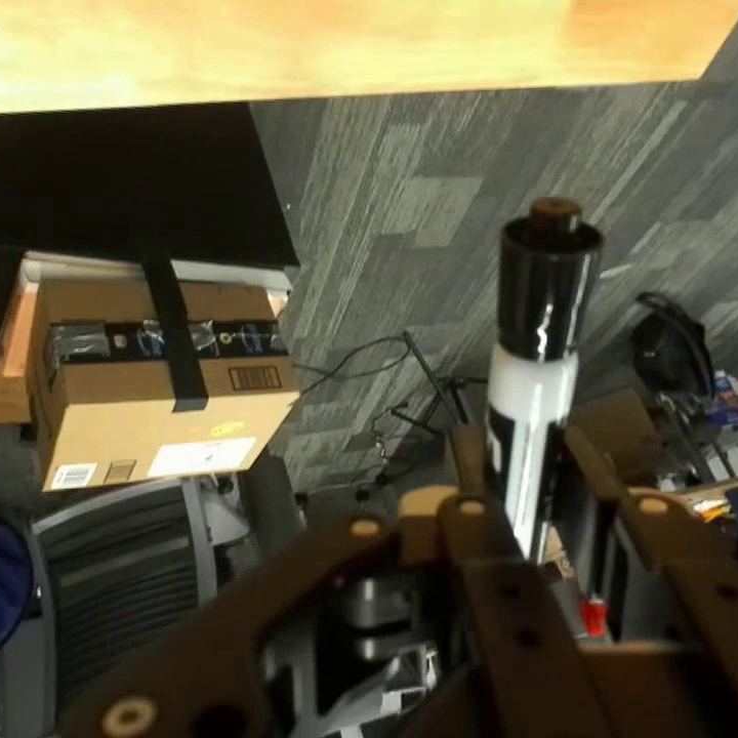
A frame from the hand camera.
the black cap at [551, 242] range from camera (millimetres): 133
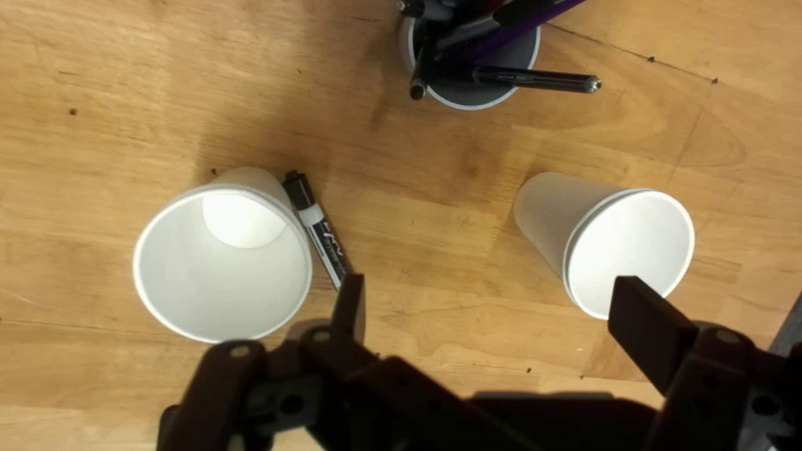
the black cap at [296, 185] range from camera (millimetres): 336
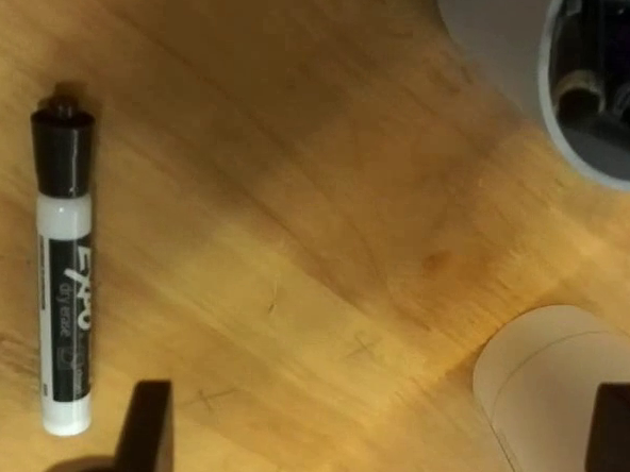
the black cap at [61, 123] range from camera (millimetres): 224
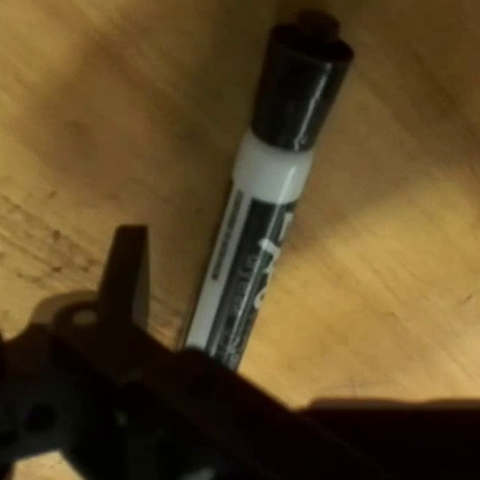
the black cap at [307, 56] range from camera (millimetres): 136
